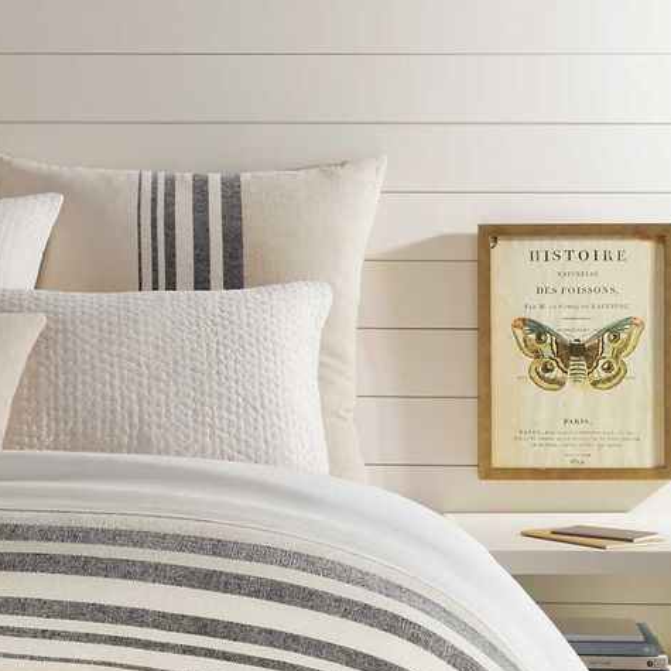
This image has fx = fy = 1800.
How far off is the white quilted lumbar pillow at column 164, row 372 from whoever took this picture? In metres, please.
2.6

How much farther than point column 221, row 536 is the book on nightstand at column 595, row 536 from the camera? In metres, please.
1.1

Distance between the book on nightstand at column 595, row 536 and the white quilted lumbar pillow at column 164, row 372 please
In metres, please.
0.9

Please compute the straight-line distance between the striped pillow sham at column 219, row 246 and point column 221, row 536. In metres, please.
1.2

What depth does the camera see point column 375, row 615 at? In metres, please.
1.9

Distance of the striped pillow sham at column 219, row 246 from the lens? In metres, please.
3.0

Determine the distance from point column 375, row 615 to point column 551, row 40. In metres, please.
1.7

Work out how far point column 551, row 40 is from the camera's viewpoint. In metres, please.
3.2

